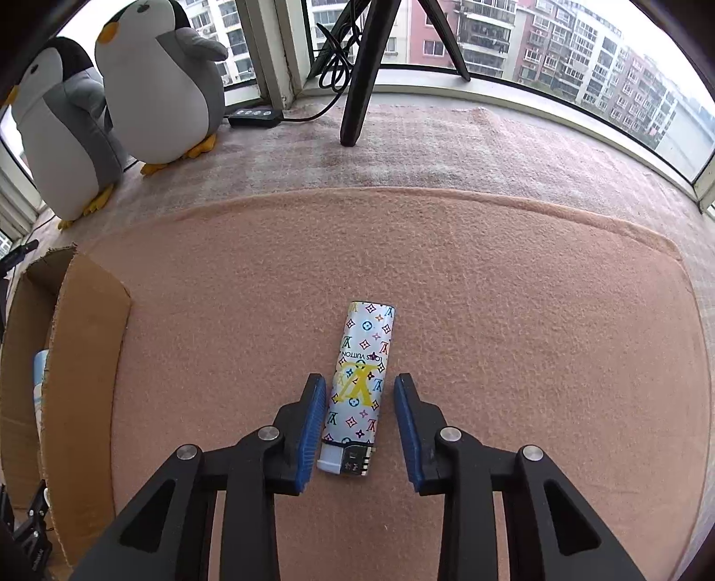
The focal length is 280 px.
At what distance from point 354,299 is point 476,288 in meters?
0.07

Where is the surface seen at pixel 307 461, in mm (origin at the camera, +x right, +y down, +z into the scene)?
(-16, 47, 76)

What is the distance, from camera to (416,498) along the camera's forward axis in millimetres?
105

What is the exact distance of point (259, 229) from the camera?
0.545 ft

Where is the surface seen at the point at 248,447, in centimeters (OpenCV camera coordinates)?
(-3.3, 4.1, 7.0)

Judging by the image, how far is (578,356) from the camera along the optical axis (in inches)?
4.86

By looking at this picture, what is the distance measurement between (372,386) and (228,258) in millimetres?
118

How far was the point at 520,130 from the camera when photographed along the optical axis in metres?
0.21

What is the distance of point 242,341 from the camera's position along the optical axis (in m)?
0.14

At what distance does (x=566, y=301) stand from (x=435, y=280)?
8.9cm

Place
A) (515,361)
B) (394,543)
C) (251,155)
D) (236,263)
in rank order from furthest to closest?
(251,155)
(236,263)
(515,361)
(394,543)

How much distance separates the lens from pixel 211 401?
126 mm

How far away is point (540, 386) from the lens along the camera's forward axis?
0.394ft

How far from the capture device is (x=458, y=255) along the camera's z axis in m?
0.15

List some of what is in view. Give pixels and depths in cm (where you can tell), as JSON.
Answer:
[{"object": "cardboard box", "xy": [85, 358]}, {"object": "black tripod leg", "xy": [362, 76], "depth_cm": 15.2}, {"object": "patterned lighter", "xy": [358, 389], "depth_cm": 11.7}]

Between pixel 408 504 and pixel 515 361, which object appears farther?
pixel 515 361

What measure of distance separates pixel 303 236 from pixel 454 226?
94 mm

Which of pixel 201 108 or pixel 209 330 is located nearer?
pixel 209 330
